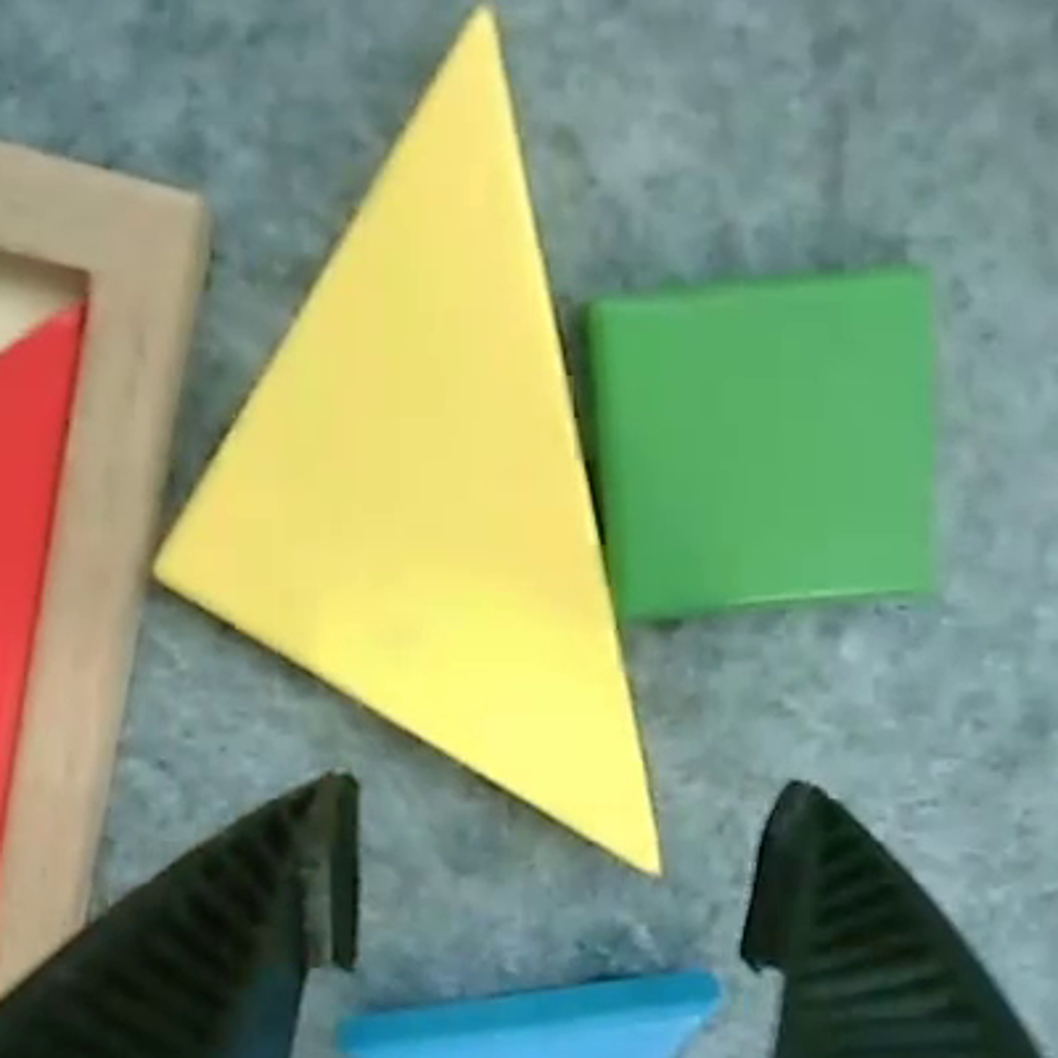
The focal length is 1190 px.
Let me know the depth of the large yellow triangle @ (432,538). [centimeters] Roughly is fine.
13 cm
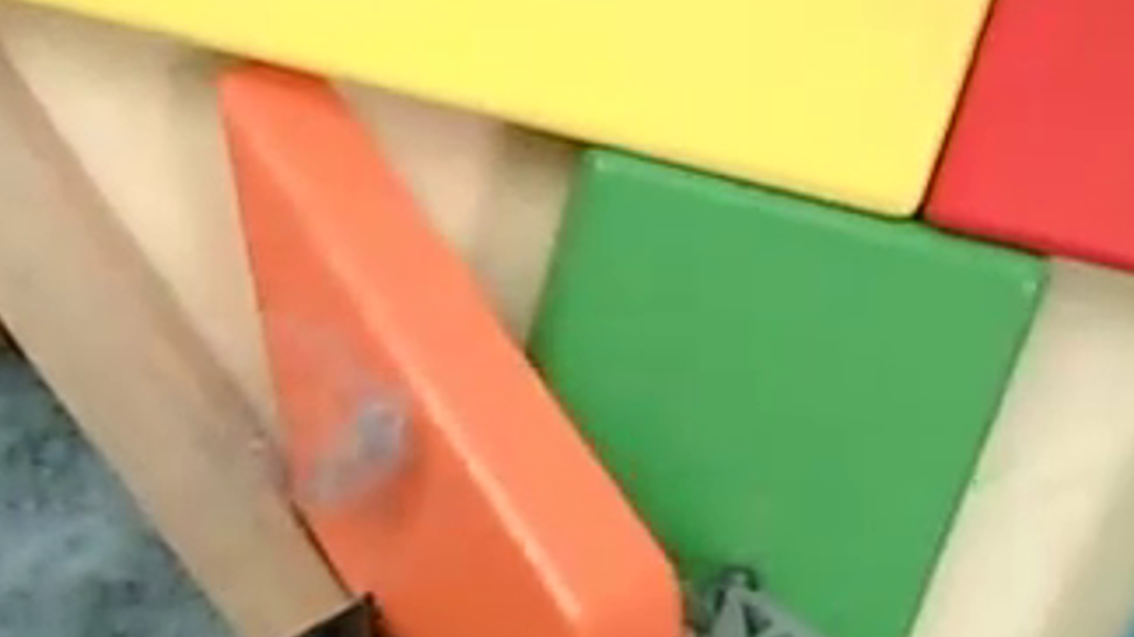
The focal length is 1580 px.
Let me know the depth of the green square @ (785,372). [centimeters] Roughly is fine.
12 cm
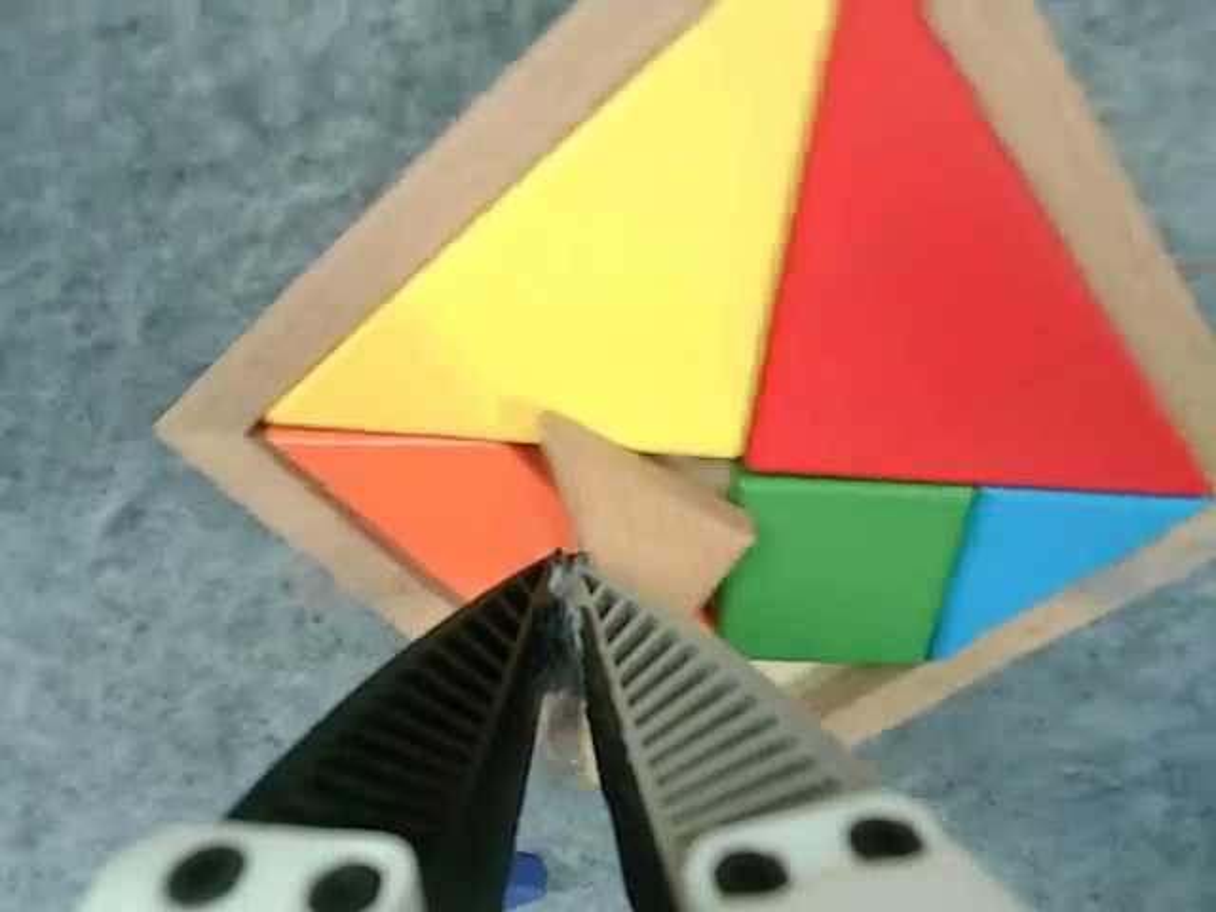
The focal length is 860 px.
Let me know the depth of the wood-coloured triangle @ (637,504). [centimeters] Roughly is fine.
12 cm
